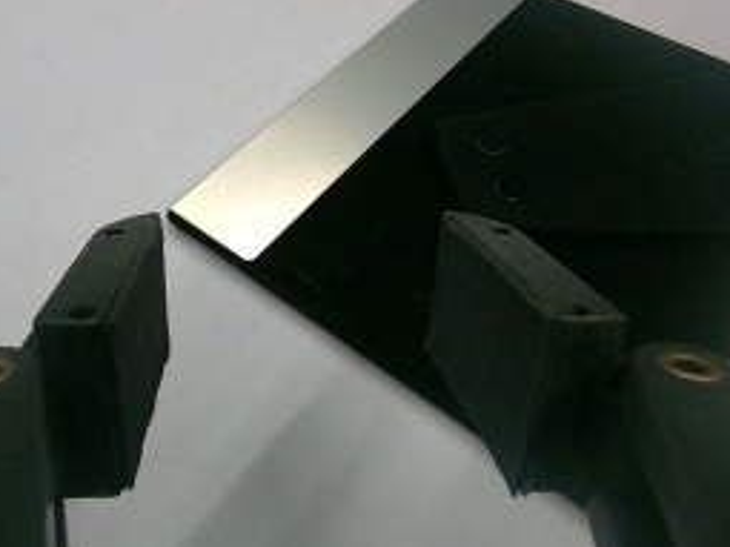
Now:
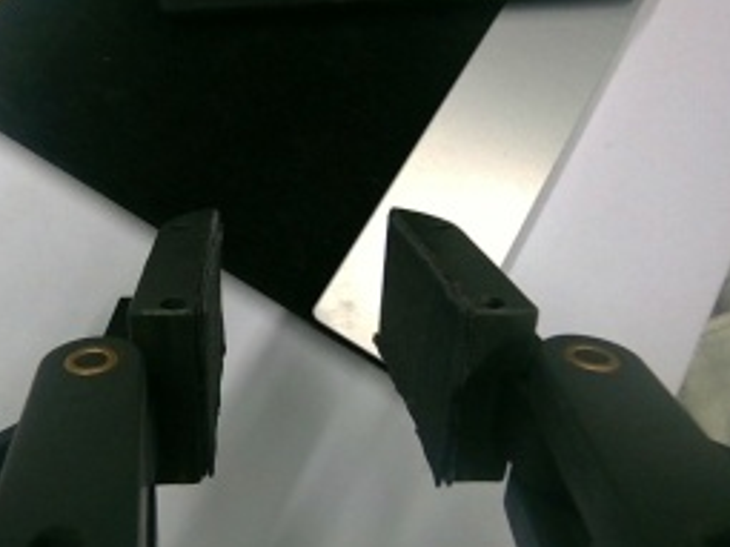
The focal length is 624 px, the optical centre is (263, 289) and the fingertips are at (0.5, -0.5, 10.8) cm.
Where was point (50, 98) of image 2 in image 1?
[362, 294]
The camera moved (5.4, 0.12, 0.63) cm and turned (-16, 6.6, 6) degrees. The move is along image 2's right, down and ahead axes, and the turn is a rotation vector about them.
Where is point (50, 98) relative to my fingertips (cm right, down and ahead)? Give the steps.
Match in image 1: (362, 294)
Lens distortion: small
With the camera's turn undone = (362, 294) rotated by (16, -6.6, -6) degrees = (282, 110)
Disparity in x = 282 − 50 = 232 px
Pixels from centre = 282 − 263 = 19 px
Depth = (focal length × move right − pixels from centre × move ahead) / disparity = (624 × 5.4 − 19 × 0.63) / 232 = (3369.6 − 11.97) / 232 = 3357.63 / 232 = 14.5 cm
Right of the camera = (x − centre x) × depth / focal length = (50 − 263) × 14.5 / 624 = -4.9 cm
Down from the camera = (y − centre y) × depth / focal length = (98 − 289) × 14.5 / 624 = -4.4 cm
Offset = (right, down, depth) − fingertips = (-4.9, -4.4, 14.5) − (0.5, -0.5, 10.8) = (-5.4, -3.9, 3.7) cm
Is that point where the fingertips would close? no
